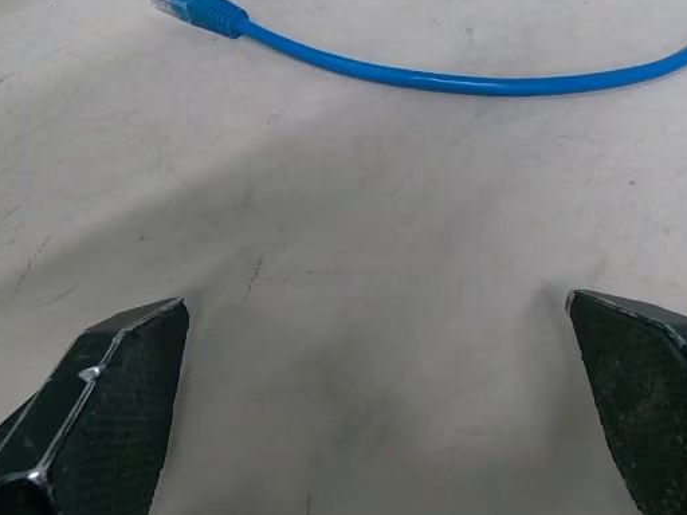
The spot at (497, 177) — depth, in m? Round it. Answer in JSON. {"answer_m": 0.13}
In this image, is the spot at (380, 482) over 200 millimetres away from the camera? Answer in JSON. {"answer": false}
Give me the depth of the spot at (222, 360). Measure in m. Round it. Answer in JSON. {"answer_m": 0.10}
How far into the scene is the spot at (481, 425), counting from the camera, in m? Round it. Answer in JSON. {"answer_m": 0.10}
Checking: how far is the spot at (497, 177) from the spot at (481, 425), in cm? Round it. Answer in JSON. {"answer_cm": 6}
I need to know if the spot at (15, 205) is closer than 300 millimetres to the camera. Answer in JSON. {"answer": true}
